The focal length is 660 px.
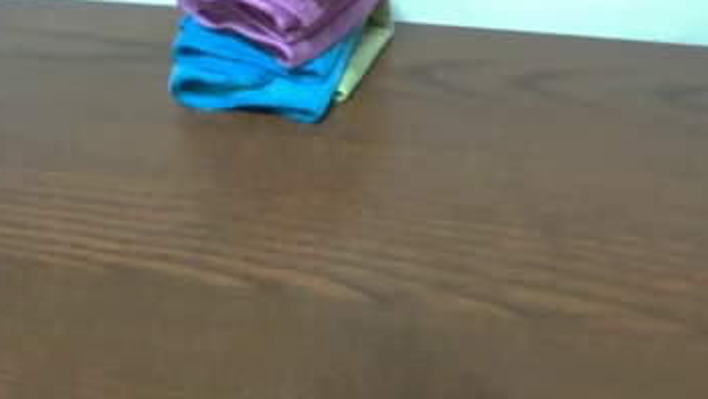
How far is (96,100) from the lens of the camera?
48.5 centimetres

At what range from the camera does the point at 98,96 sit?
0.490 metres

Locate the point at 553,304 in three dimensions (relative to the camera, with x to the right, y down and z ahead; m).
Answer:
(0.100, 0.053, 0.328)

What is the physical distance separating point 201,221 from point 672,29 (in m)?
0.471

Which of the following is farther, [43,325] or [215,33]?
[215,33]

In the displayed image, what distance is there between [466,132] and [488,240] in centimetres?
11.3

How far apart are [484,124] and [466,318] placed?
0.608 ft

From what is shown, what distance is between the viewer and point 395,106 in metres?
0.483

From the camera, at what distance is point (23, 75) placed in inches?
20.28

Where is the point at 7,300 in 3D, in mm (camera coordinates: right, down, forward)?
(-172, 50, 326)

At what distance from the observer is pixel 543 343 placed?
30.8 cm

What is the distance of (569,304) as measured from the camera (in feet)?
1.076

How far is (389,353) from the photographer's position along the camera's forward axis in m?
0.302

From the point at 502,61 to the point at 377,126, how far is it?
0.492 ft

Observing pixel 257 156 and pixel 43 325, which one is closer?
pixel 43 325

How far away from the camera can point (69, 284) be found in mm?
335

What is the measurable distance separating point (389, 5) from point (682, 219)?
12.68 inches

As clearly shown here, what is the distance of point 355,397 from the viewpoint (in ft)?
0.929

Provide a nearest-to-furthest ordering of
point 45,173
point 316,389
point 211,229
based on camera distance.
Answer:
point 316,389 → point 211,229 → point 45,173

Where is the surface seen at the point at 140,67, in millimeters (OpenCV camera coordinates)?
(-169, -104, 527)

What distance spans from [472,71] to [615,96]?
0.112m

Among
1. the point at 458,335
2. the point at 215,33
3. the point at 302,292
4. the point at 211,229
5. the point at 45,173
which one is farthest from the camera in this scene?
the point at 215,33

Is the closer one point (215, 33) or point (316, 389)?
point (316, 389)
